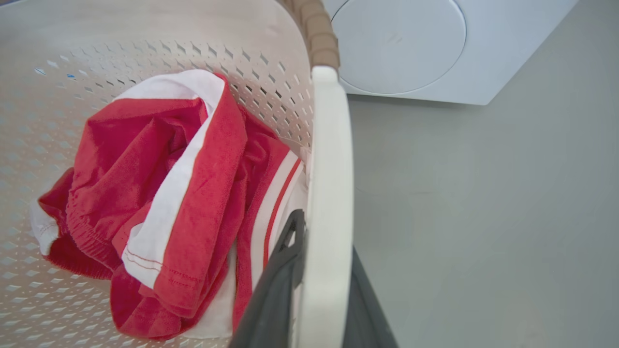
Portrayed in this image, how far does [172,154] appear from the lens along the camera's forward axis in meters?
0.18

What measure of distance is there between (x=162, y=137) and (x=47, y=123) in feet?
0.34

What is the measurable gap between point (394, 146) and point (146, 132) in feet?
0.67

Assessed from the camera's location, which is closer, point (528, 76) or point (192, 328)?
point (192, 328)

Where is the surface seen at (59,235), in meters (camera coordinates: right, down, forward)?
(-0.192, 0.047, 0.175)

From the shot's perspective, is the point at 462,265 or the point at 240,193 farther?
the point at 462,265

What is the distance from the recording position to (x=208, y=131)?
12.5 cm

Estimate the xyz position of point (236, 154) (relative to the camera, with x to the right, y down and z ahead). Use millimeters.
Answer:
(-41, -11, 136)

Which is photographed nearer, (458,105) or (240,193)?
(240,193)

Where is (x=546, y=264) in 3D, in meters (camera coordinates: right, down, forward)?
(0.190, 0.072, 0.181)

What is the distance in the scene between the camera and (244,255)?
5.98 inches

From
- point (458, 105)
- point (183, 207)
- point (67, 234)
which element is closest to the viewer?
point (183, 207)

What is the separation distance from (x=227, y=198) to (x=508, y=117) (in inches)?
9.84

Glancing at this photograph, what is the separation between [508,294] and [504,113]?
0.16 meters

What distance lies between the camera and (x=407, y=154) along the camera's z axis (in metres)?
0.22

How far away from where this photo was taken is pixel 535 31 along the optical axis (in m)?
0.16

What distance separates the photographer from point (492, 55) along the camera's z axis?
19.3 centimetres

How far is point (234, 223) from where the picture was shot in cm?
14.6

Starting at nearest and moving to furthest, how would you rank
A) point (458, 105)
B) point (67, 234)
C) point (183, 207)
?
point (183, 207)
point (67, 234)
point (458, 105)

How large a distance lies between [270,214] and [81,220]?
13.0cm

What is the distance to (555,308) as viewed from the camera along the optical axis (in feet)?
0.57

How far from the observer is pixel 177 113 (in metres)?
0.16

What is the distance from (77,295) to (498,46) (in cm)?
40.8
